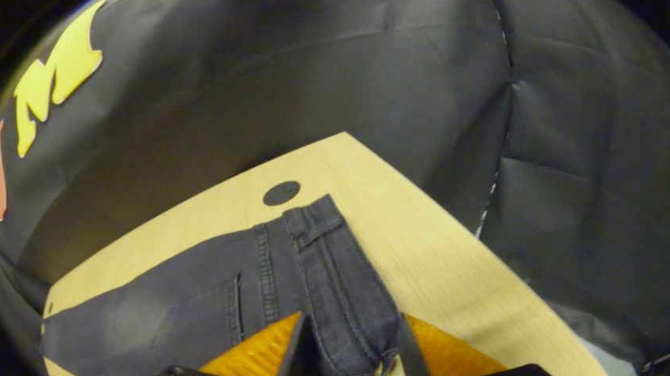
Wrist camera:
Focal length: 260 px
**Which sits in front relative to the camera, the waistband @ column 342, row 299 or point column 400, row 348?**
Point column 400, row 348

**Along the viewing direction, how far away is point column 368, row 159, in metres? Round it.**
0.32m

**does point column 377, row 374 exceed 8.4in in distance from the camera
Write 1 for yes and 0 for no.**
0

